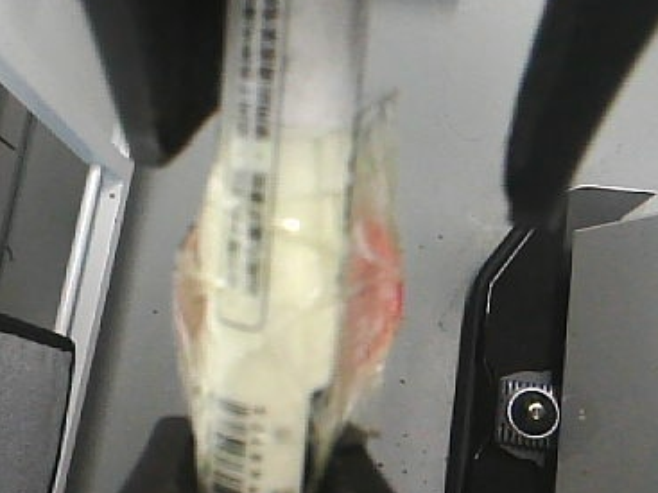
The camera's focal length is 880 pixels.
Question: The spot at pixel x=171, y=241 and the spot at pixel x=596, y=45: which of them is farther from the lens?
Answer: The spot at pixel x=171, y=241.

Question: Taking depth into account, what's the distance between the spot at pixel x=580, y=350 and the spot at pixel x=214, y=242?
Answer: Approx. 80.3 cm.

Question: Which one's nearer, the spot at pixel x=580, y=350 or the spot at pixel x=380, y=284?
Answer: The spot at pixel x=380, y=284.

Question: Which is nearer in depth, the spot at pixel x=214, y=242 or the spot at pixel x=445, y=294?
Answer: The spot at pixel x=214, y=242.

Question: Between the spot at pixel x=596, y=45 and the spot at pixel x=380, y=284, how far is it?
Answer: Approx. 4.1 cm.

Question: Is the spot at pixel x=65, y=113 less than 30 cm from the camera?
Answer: No.

